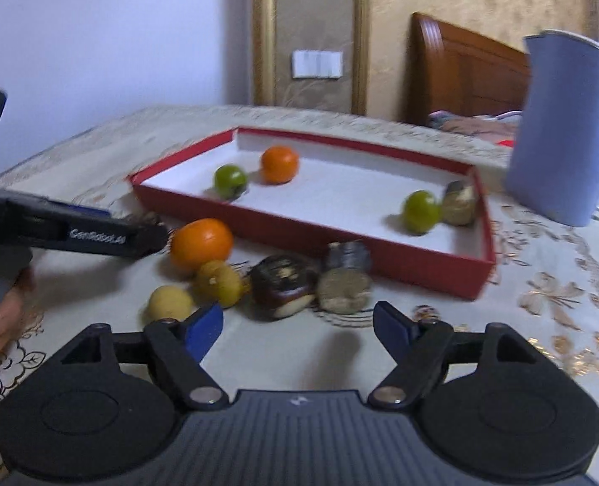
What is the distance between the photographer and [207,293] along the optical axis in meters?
0.180

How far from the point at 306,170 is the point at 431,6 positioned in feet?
3.825

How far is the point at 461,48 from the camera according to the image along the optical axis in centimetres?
98.4

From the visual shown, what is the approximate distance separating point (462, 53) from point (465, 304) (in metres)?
1.282

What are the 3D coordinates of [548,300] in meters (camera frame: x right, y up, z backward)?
(0.192, -0.047, -0.182)

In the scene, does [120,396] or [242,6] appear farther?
[242,6]

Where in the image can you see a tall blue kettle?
(566, 131)

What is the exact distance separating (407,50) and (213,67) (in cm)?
73.8

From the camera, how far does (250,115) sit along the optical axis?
611 mm

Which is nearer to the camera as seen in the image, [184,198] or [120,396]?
[120,396]

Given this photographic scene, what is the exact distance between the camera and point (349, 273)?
0.563 feet

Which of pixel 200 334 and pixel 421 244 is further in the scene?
pixel 421 244

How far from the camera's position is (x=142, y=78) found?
0.804 m

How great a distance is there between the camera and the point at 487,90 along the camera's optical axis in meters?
1.094

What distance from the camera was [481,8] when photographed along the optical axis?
3.162 ft

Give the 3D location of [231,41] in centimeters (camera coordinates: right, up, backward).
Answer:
(-22.2, 65.5, -84.9)

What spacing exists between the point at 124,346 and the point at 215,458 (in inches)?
2.17

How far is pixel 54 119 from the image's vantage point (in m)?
0.724
